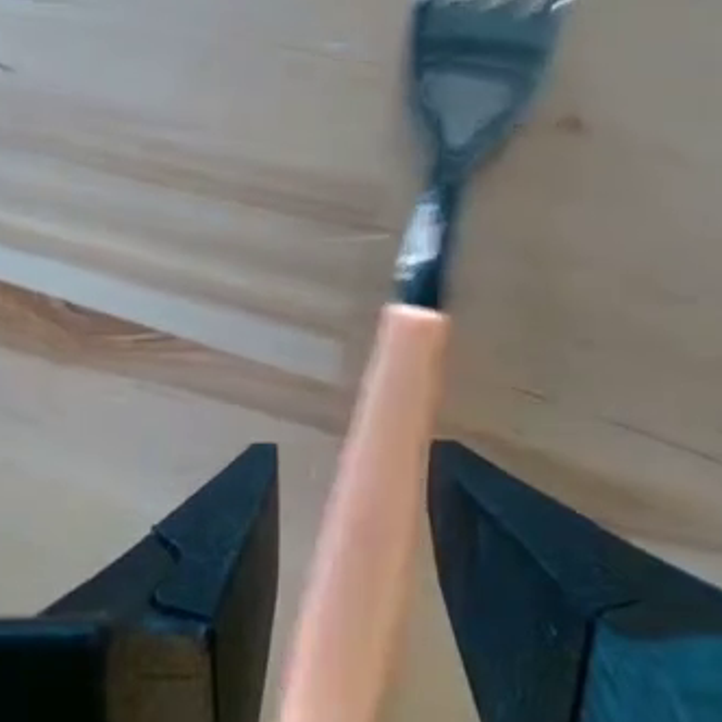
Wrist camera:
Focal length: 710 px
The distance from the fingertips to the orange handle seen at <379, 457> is 3 cm.
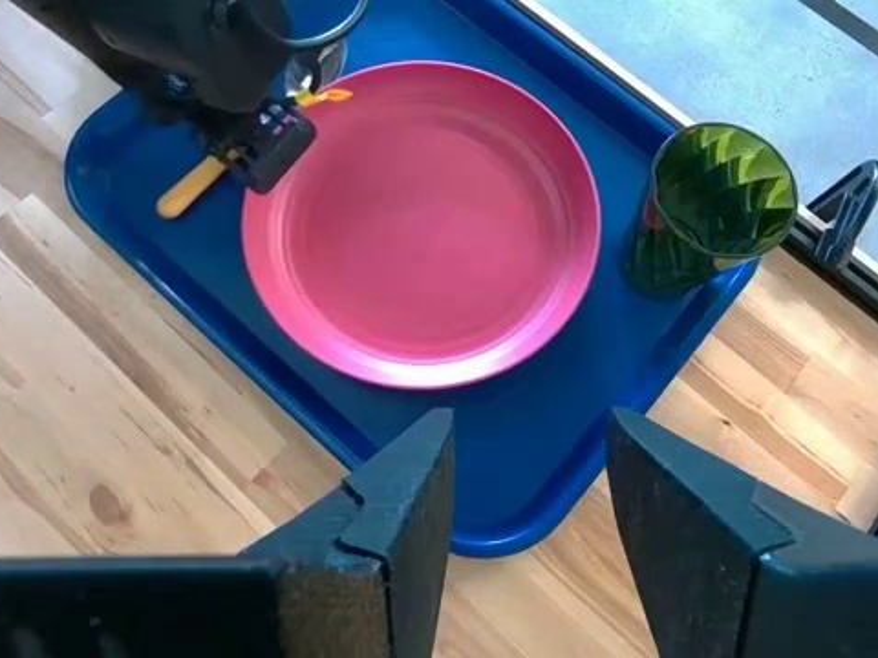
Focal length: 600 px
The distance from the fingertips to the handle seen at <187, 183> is 43 cm.
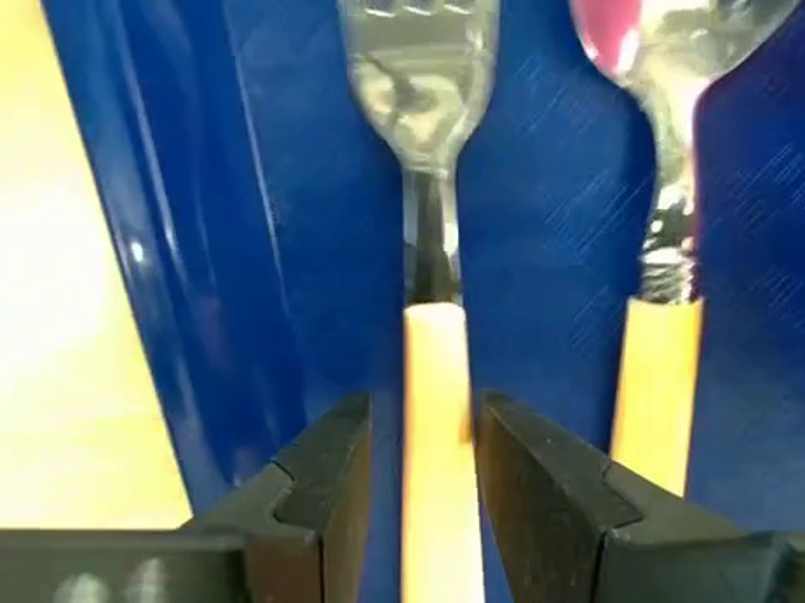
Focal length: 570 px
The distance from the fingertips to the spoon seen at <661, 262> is 5 cm.
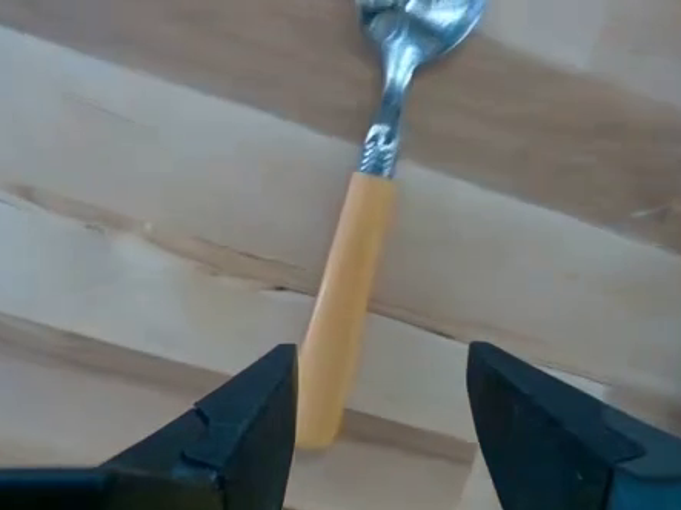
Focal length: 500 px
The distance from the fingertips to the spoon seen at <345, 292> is 7 cm.
